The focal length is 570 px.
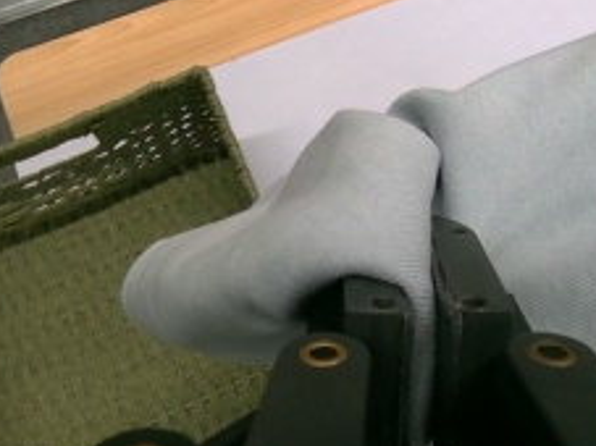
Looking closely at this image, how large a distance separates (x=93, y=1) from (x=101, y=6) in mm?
22

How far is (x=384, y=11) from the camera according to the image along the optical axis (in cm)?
52.7

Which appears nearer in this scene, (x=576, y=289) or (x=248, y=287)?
(x=248, y=287)

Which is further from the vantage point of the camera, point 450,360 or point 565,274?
point 565,274

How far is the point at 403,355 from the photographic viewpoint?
0.267 feet

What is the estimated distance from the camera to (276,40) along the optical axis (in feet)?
1.76

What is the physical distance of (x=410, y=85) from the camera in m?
0.51

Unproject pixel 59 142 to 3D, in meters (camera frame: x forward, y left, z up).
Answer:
(0.390, 0.156, 0.053)

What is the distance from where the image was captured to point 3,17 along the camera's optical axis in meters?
1.27

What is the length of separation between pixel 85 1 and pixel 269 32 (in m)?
0.94

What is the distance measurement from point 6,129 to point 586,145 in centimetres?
126.9

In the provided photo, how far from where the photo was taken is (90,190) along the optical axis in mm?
446

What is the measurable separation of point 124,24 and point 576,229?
1.645 feet

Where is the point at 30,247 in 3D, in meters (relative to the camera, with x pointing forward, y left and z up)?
(0.463, 0.208, -0.020)

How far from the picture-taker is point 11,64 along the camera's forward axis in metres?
0.54

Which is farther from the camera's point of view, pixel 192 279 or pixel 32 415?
pixel 32 415

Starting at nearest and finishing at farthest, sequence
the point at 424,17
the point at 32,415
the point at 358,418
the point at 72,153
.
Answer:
the point at 358,418
the point at 32,415
the point at 72,153
the point at 424,17

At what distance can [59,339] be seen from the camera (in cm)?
44.1

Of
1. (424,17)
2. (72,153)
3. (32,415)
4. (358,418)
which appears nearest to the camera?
(358,418)

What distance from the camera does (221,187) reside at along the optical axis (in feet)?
1.55

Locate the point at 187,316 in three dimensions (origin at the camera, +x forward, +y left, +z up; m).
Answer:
(0.108, 0.020, -0.017)

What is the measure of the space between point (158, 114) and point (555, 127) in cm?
31.2

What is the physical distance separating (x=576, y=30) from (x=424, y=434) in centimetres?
54.2
